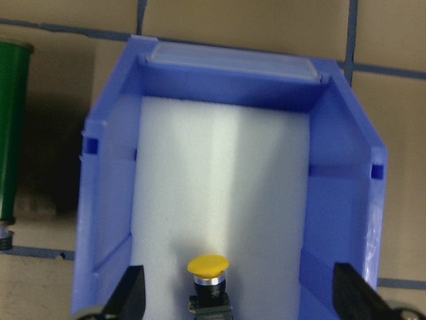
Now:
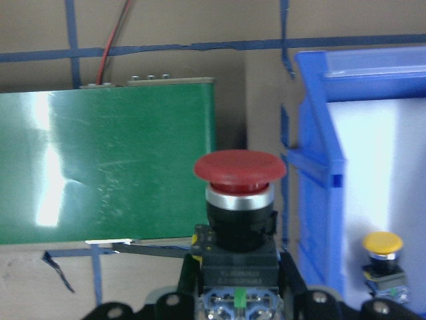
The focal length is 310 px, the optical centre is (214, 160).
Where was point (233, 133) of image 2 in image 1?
[72, 122]
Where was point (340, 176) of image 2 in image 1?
[97, 142]
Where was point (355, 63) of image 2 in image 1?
[185, 53]
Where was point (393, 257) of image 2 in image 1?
[216, 282]
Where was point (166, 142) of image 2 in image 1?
out of view
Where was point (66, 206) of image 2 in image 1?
out of view
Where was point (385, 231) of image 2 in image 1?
[220, 254]
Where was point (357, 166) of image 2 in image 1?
[194, 173]
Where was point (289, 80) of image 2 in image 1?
hidden
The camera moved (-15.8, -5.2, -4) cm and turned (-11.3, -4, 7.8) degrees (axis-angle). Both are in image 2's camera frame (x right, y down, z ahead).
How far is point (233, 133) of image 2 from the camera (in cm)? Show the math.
In image 1: (72, 122)
Lens distortion: small
Corrected for the turn = (72, 122) rotated by (11.3, 4, -7.8) degrees = (85, 79)
Parallax in x = 85 - 233 = -148 px
Pixels from centre = 85 - 214 = -129 px
Depth = (focal length · move right - pixels from centre · move ahead) / parallax = (310 · (-15.8) - (-129) · (-4)) / (-148) = (-4898 - 516) / (-148) = -5414 / (-148) = 36.6 cm
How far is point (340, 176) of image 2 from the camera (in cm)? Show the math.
In image 1: (97, 142)
Lens distortion: small
Corrected for the turn = (97, 142) rotated by (11.3, 4, -7.8) degrees = (113, 95)
Parallax in x = 113 - 340 = -227 px
Pixels from centre = 113 - 214 = -101 px
Depth = (focal length · move right - pixels from centre · move ahead) / parallax = (310 · (-15.8) - (-101) · (-4)) / (-227) = (-4898 - 404) / (-227) = -5302 / (-227) = 23.4 cm
